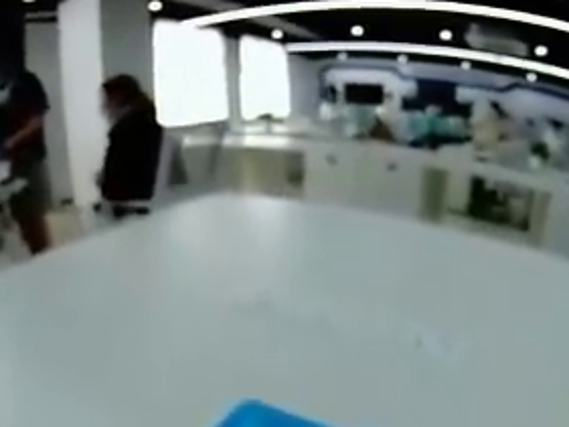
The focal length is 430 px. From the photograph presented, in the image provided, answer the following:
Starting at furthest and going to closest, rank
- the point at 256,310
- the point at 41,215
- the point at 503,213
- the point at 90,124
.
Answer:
the point at 503,213 → the point at 90,124 → the point at 41,215 → the point at 256,310

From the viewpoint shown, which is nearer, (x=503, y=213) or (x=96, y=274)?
(x=96, y=274)

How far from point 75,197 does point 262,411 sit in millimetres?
4113

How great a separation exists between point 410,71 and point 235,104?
7.590ft

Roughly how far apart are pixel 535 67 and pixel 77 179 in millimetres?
5231

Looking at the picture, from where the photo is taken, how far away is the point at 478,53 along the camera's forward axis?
15.558ft

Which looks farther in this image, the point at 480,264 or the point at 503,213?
the point at 503,213

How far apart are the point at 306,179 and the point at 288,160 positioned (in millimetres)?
1256

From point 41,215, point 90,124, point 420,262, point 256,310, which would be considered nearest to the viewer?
point 256,310

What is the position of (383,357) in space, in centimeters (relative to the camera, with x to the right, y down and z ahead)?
(10.3, 14.1, 40.8)

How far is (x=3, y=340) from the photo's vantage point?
1.344ft

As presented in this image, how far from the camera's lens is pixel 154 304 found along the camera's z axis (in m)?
0.511

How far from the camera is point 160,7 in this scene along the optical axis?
14.389 ft

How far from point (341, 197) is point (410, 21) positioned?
3548mm

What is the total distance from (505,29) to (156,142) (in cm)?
446.6

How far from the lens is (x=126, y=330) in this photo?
0.443 metres

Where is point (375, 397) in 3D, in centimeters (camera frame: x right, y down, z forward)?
(8.3, 15.7, 34.4)

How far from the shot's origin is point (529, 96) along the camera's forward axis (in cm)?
452.8

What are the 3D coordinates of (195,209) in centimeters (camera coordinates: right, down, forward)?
(-20.9, -1.3, 100.4)

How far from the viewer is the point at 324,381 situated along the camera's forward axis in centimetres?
36.6

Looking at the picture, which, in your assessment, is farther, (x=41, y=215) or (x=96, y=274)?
(x=41, y=215)

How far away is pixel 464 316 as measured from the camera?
0.506m

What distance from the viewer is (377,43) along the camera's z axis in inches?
208.07
